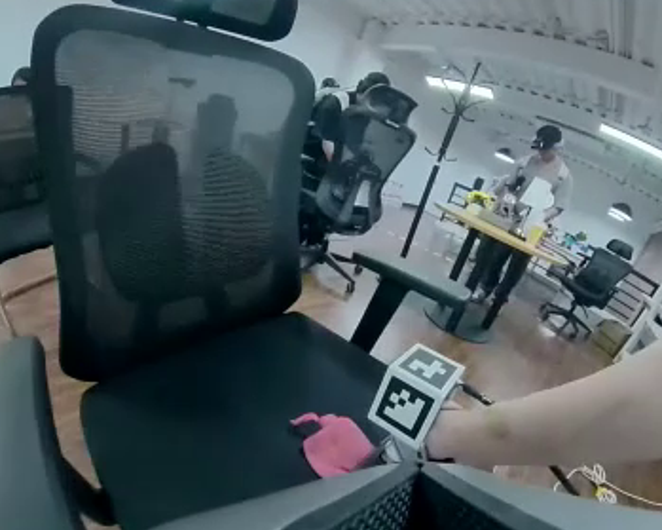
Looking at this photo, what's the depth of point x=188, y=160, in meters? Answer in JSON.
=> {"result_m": 0.442}
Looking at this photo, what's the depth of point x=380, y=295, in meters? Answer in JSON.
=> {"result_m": 0.517}
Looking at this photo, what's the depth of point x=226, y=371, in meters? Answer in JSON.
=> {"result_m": 0.460}
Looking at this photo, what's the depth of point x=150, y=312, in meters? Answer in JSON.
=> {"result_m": 0.435}
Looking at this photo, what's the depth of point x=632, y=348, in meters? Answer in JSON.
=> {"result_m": 1.569}
